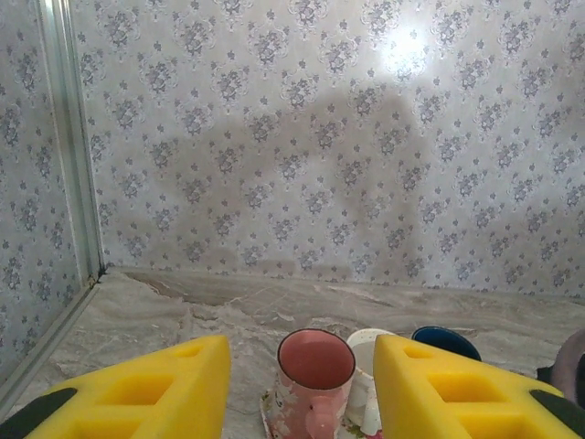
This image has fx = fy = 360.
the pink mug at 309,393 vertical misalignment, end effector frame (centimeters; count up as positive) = -23.6
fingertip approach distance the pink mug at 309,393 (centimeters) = 17.7
